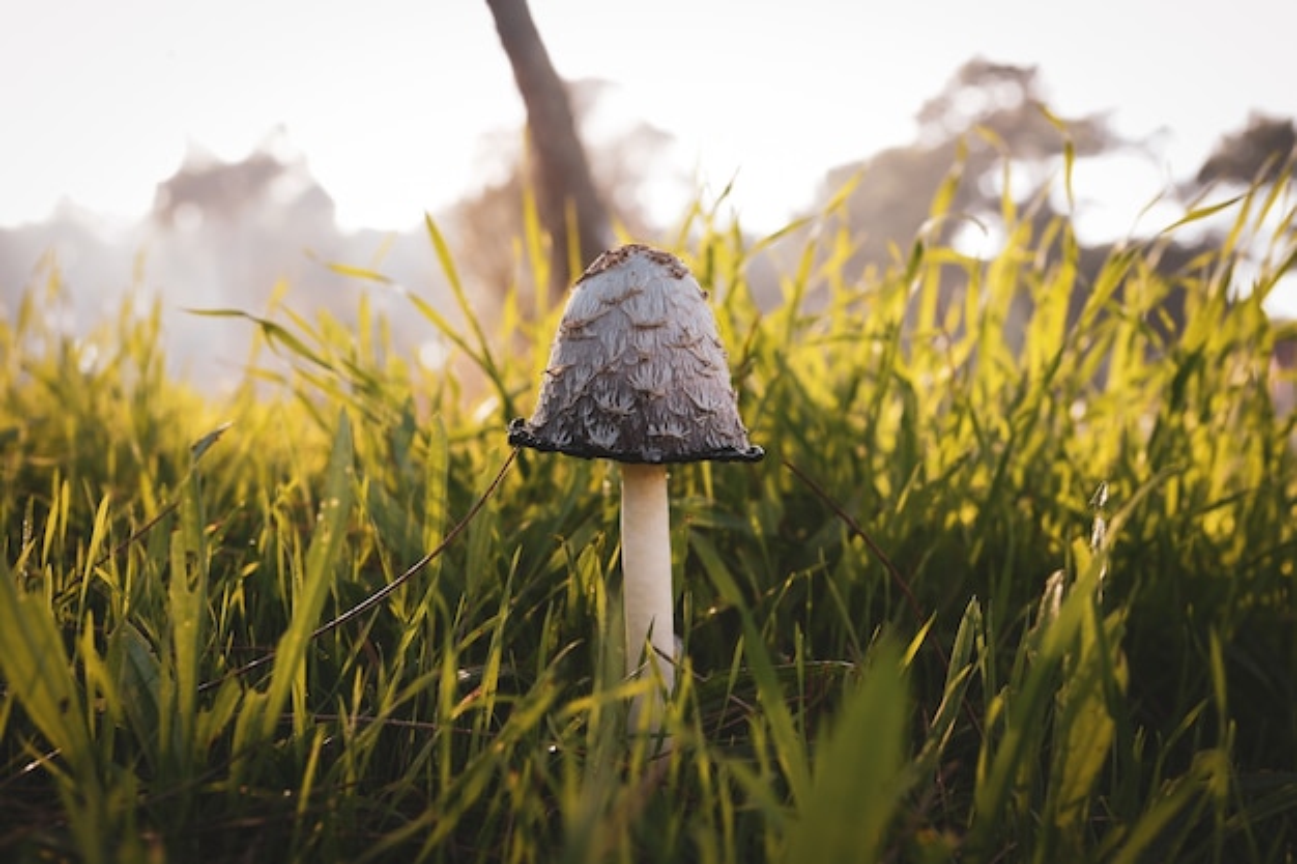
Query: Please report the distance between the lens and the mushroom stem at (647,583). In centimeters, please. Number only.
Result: 31.4
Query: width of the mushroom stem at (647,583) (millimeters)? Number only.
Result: 13
